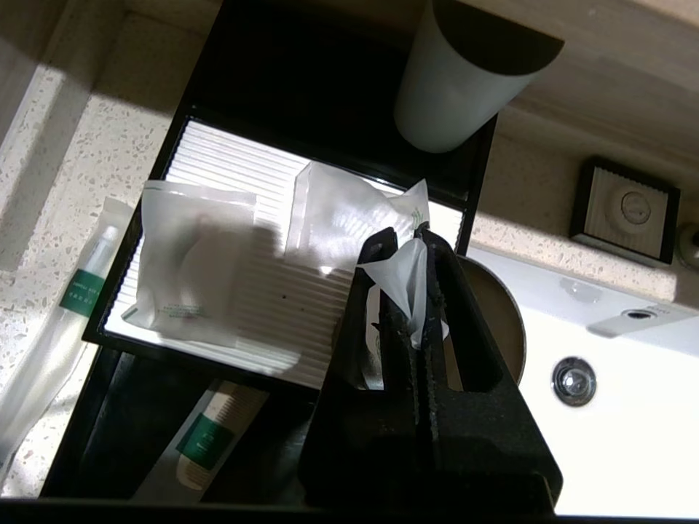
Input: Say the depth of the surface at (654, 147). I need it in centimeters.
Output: The depth is 39.8 cm.
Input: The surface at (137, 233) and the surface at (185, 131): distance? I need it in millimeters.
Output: Around 75 mm.
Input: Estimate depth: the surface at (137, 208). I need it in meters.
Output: 0.299 m or so.
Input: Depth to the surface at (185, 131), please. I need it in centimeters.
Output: I'd say 31.7 cm.
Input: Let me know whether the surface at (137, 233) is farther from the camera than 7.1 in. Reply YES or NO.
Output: YES.
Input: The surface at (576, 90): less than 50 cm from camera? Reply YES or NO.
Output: YES.
